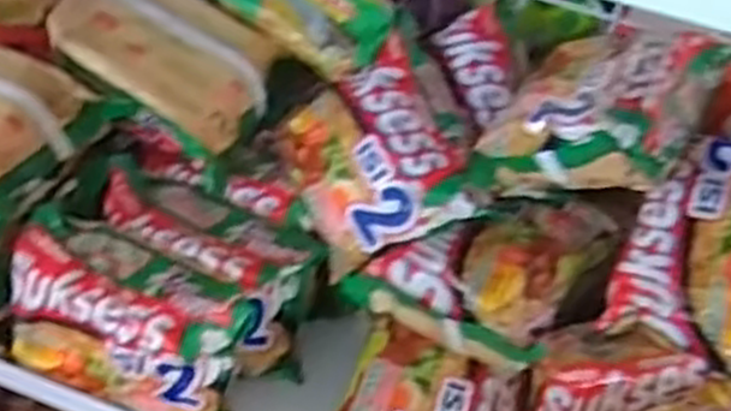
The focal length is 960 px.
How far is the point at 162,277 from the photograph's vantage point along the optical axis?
1.846ft

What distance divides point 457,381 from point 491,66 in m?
0.203

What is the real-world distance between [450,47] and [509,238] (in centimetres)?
13.9

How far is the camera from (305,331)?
65.3 centimetres

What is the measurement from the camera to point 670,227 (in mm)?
537

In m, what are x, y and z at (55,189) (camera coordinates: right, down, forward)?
(-0.193, -0.010, 0.606)

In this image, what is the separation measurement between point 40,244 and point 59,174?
5.5 cm

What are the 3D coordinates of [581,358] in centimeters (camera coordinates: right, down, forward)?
(12.3, 8.8, 54.4)

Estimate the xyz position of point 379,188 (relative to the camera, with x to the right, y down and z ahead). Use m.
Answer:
(0.008, -0.010, 0.581)

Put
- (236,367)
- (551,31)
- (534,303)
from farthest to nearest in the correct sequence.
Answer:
(551,31) → (236,367) → (534,303)

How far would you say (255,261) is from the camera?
0.575 meters

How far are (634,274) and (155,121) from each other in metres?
0.308

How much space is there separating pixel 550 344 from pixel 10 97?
1.143ft

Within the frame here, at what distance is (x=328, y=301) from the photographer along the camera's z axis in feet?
2.168

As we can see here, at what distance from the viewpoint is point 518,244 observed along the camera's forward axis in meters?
0.567

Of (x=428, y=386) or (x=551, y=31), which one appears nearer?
(x=428, y=386)

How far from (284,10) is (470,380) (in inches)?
10.33

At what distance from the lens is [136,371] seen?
56.0 centimetres

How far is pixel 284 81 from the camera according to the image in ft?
2.450

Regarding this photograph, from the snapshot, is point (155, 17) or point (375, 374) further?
point (155, 17)

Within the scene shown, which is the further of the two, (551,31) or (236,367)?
(551,31)

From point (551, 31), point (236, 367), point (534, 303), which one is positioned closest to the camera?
point (534, 303)

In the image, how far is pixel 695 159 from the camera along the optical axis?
557 millimetres
